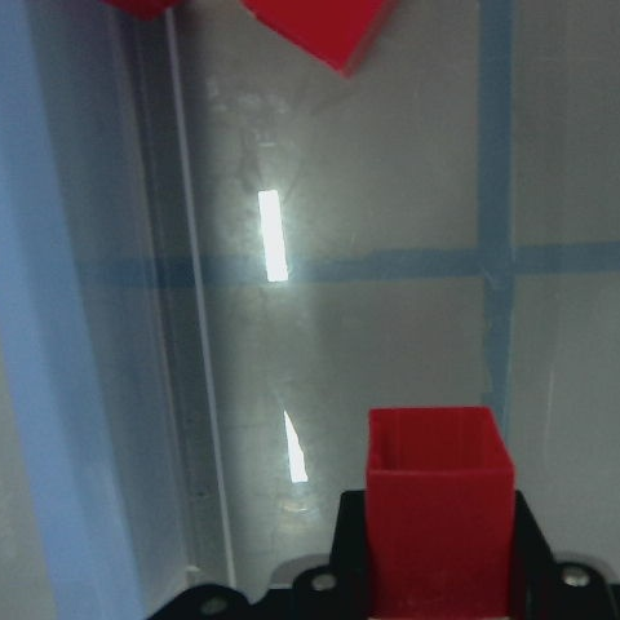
Need to align with the red block at x=428, y=504: what's my horizontal and vertical correction? Measure in meters.
Answer:
Left: 0.004m, up: 0.026m.
